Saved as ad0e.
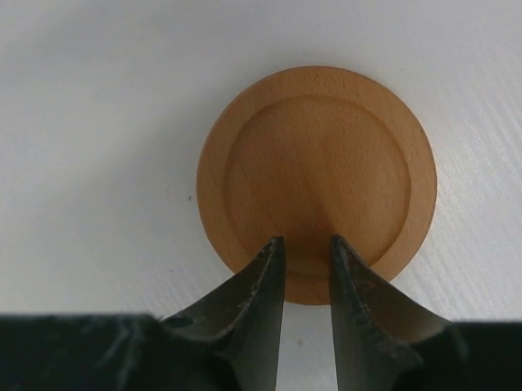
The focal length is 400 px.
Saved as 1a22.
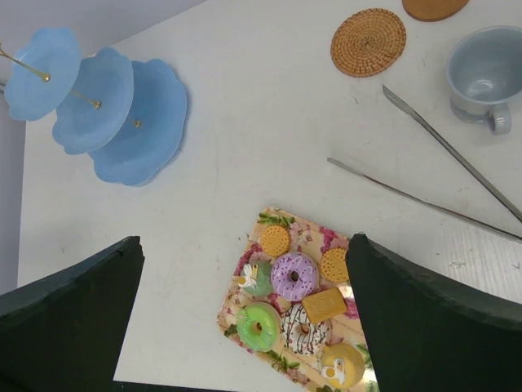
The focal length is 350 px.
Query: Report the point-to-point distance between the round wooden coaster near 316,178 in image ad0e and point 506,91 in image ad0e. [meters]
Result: 0.076 metres
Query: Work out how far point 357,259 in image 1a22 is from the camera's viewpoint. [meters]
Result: 0.137 metres
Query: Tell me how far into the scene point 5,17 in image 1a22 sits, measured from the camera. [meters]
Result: 0.678 metres
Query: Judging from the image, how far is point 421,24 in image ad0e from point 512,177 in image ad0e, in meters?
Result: 0.066 metres
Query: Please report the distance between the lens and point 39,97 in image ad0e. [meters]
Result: 0.168 metres
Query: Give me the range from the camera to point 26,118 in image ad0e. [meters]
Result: 0.170 metres
